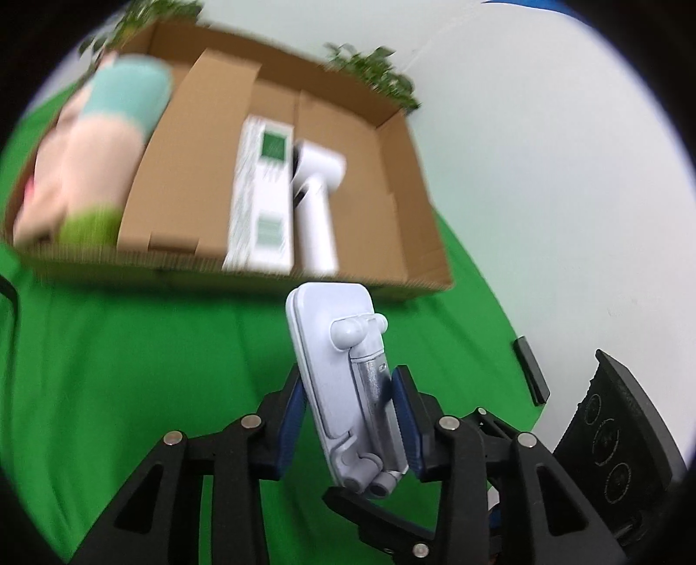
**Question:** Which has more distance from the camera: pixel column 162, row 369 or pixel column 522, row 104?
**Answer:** Pixel column 522, row 104

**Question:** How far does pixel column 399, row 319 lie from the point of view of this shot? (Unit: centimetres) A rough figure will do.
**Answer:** 33 centimeters

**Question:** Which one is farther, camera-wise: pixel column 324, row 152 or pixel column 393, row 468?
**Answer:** Pixel column 324, row 152

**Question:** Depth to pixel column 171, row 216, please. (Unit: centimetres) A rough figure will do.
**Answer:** 14 centimeters

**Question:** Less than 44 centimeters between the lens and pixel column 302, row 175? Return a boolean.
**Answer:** True

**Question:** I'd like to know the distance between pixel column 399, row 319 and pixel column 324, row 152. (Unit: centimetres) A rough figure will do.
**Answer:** 22 centimeters

